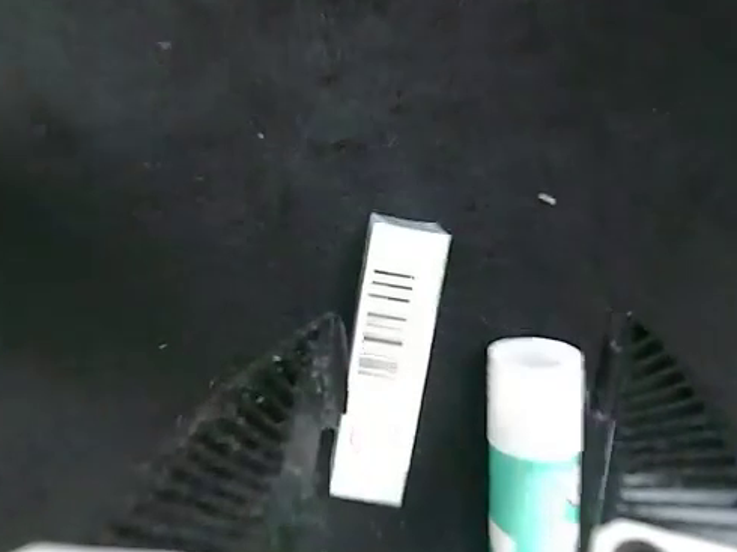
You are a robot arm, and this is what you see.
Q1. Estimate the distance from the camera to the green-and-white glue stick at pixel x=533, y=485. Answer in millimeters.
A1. 135 mm.

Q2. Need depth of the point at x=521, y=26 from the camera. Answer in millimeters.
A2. 135 mm.

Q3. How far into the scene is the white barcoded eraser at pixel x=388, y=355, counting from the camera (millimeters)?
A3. 136 mm.

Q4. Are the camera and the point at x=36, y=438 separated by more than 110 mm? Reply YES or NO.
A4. YES.

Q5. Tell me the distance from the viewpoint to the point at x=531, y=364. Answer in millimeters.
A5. 134 mm.

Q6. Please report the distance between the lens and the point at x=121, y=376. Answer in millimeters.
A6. 151 mm.

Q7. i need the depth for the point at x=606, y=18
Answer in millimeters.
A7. 134 mm.

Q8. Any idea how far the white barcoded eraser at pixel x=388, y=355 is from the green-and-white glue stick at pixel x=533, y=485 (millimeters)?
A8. 39 mm.

